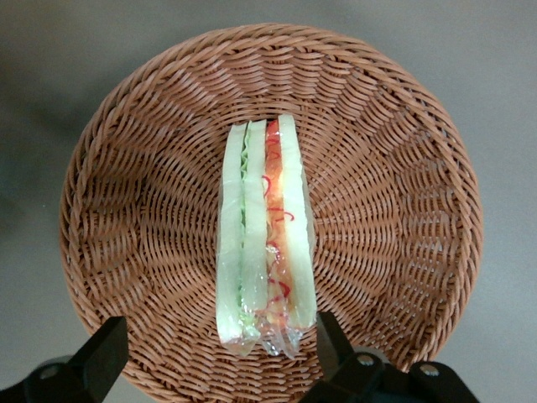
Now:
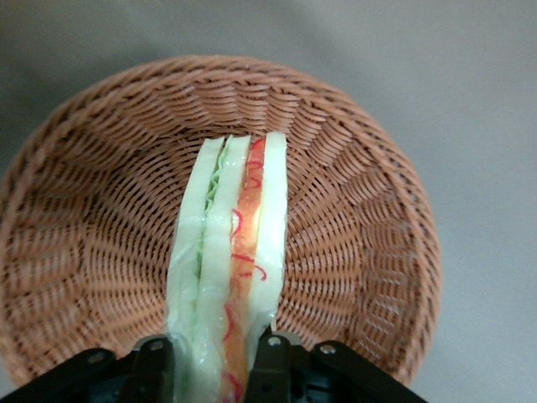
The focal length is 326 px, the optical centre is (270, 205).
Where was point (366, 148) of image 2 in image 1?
[392, 93]
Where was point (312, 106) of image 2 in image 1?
[336, 60]
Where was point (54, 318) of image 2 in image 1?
[124, 294]
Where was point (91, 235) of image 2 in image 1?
[144, 216]
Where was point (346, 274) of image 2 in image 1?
[386, 222]
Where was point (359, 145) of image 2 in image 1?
[386, 92]
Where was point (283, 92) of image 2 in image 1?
[307, 51]
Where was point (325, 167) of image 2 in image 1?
[353, 122]
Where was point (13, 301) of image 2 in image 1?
[90, 280]
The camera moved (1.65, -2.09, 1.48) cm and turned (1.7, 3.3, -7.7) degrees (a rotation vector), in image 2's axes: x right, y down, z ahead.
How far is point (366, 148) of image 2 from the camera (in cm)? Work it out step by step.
Same point in image 1: (392, 93)
Lens distortion: small
Corrected for the turn = (392, 93) rotated by (-1.7, -3.3, 7.7) degrees = (383, 121)
Shift in y = 121 - 148 = -27 px
Pixels from centre = 121 - 205 = -84 px
Depth = (focal length * move down - pixels from centre * move ahead) / shift = (326 * (-2.09) - (-84) * 1.48) / (-27) = (-681.34 - (-124.32)) / (-27) = -557.02 / (-27) = 20.6 cm
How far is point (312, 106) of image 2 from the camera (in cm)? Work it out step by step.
Same point in image 1: (336, 60)
Lens distortion: small
Corrected for the turn = (336, 60) rotated by (-1.7, -3.3, 7.7) degrees = (334, 82)
Shift in y = 82 - 106 = -24 px
Pixels from centre = 82 - 205 = -123 px
Depth = (focal length * move down - pixels from centre * move ahead) / shift = (326 * (-2.09) - (-123) * 1.48) / (-24) = (-681.34 - (-182.04)) / (-24) = -499.3 / (-24) = 20.8 cm
